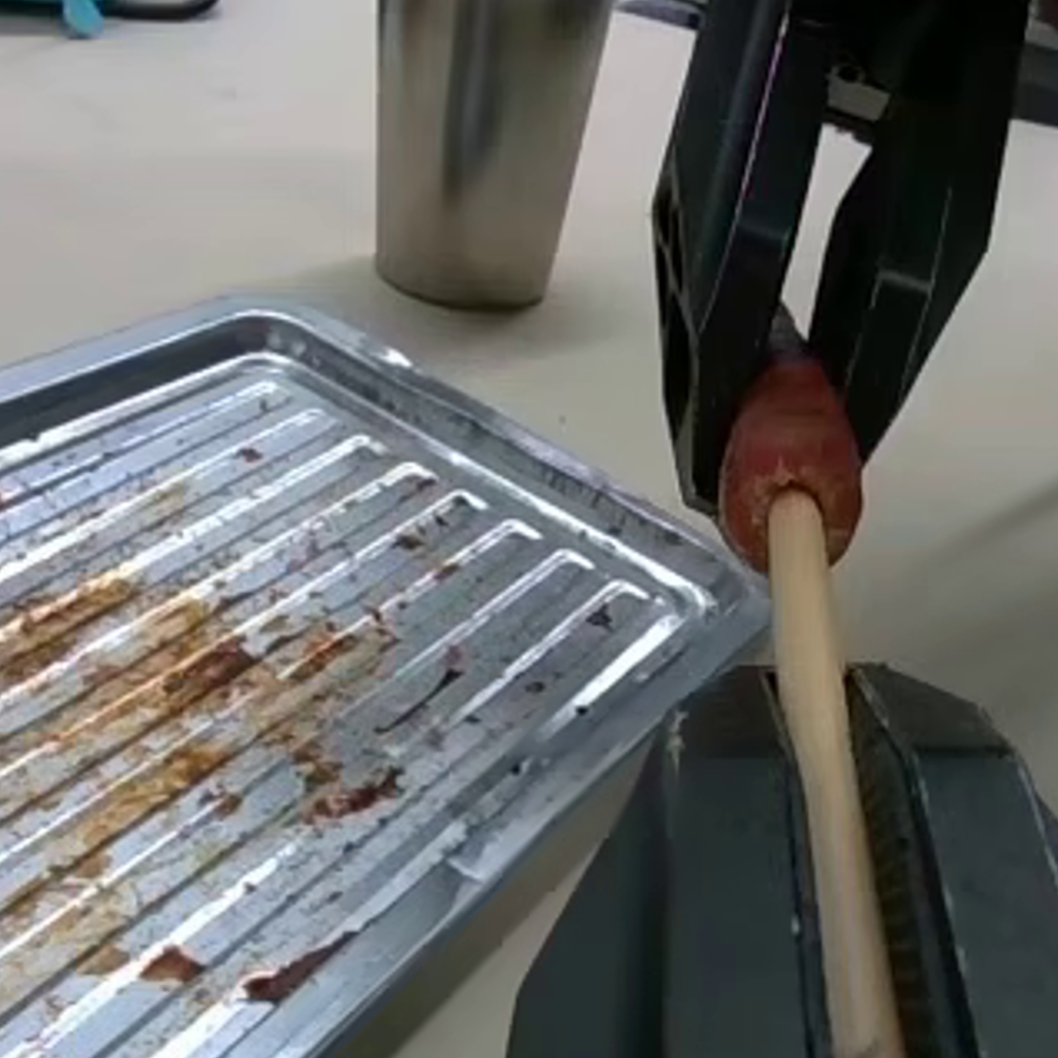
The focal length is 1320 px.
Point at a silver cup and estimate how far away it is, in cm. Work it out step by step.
Pixel: (484, 108)
Edges: (377, 109), (590, 109)
Apparent span = 590 - 377 = 213 px
True span ~ 5.5 cm
Depth = focal length * true span / apparent span = 1320 * 5.5 / 213 = 34.1 cm
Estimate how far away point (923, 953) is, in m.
0.067
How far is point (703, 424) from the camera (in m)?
0.153
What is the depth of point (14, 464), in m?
0.243
